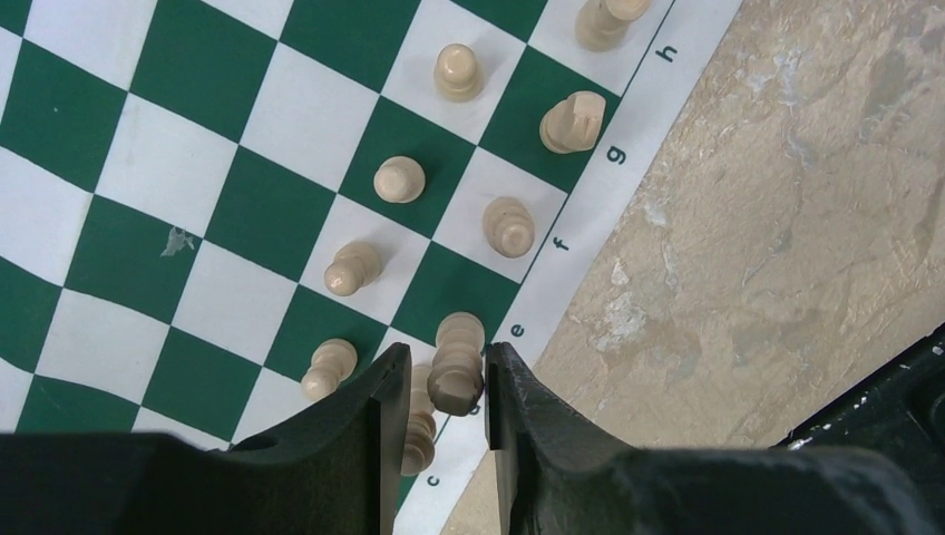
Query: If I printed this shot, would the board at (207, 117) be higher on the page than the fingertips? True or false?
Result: True
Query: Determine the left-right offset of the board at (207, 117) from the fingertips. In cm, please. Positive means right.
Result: -8.4
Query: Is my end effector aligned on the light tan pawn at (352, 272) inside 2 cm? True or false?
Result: False
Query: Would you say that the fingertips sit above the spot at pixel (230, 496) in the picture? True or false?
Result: True
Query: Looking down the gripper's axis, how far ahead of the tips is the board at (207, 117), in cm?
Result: 6.6
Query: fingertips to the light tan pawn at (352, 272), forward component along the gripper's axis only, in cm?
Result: 2.0
